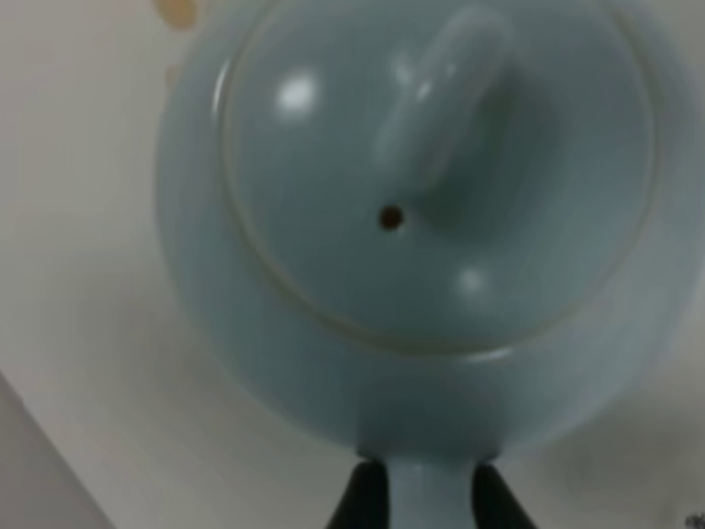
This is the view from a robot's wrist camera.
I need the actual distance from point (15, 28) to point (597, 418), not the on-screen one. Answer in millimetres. 199 millimeters
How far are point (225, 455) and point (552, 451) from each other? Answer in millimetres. 112 millimeters
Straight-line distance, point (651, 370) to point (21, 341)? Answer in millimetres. 216 millimeters
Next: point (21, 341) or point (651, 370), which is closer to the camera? Point (651, 370)
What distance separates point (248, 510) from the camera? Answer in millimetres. 294 millimeters
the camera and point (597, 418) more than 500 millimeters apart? No
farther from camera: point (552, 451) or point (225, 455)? Point (225, 455)
